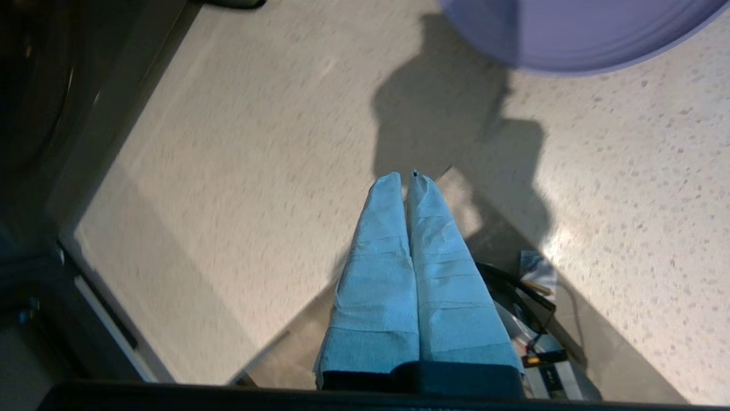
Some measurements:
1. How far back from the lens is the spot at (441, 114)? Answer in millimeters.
279
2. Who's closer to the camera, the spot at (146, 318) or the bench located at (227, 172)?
bench located at (227, 172)
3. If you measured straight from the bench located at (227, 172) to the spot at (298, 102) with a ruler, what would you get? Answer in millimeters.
97
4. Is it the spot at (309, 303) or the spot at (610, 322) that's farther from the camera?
spot at (309, 303)
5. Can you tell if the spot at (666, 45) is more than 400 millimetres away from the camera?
No
